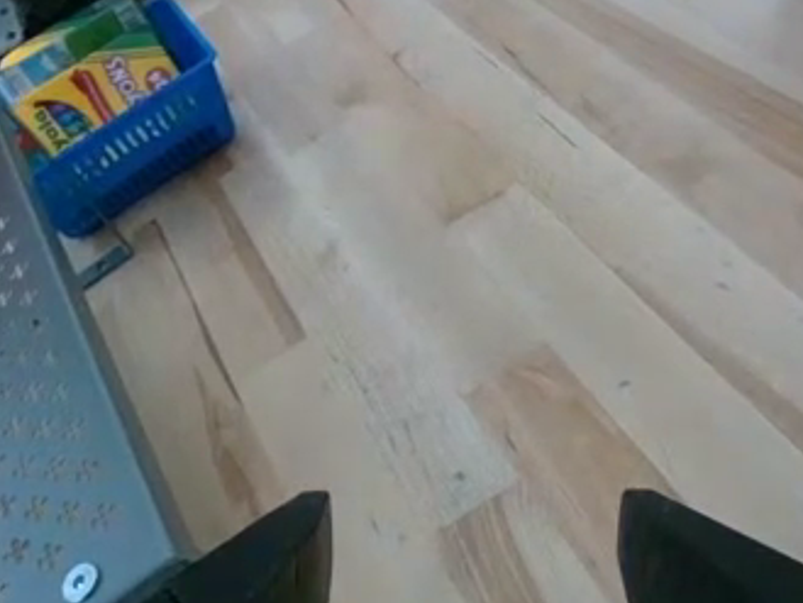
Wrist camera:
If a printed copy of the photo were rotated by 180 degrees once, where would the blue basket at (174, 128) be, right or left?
Right.
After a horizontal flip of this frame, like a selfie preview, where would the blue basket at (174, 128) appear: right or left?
Right.
